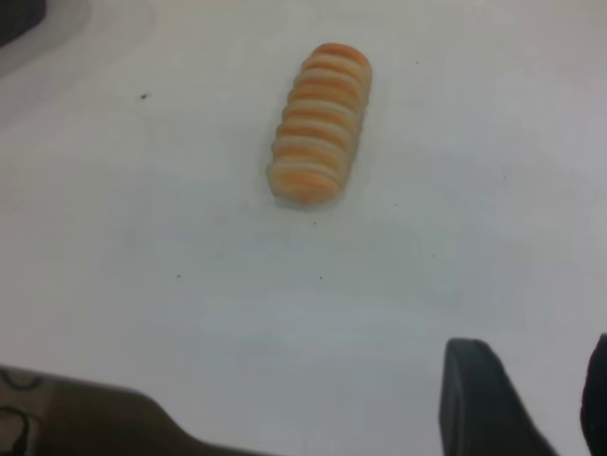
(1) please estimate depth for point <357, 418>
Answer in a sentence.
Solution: Its depth is about 40.2 cm.
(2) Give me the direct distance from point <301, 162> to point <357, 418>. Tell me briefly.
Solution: Around 18.3 cm, point to point.
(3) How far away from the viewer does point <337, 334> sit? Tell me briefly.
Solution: Maybe 42.6 cm.
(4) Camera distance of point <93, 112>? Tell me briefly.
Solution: About 51.1 cm from the camera.
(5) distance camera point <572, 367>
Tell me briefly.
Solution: Approximately 41.9 cm.
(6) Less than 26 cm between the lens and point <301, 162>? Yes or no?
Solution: No.
